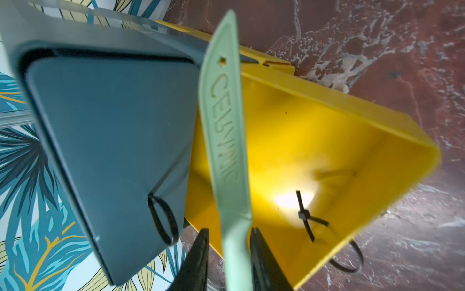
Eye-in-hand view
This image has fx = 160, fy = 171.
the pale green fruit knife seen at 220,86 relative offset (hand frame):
0 cm to the left / 8 cm up / 1 cm forward
